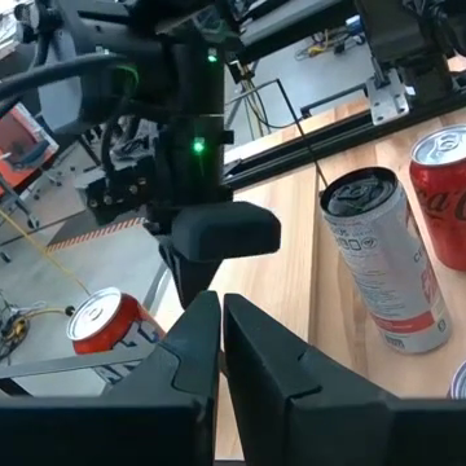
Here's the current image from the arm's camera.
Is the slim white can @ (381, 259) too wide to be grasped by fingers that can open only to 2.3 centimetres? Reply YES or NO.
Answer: YES.
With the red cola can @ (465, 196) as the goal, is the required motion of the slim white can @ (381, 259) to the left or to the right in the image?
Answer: Right.
